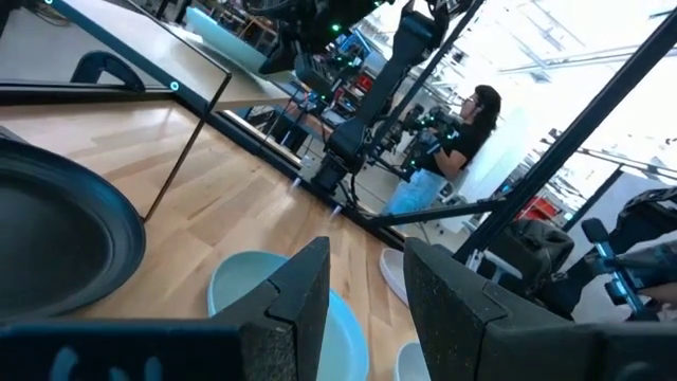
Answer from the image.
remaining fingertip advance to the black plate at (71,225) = 0.166 m.
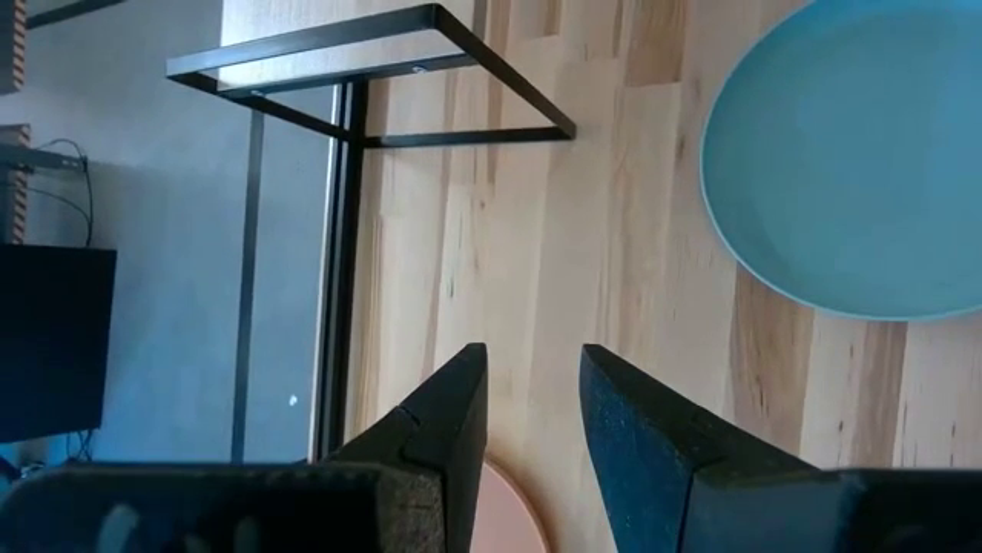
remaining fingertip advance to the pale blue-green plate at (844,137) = 0.202 m.
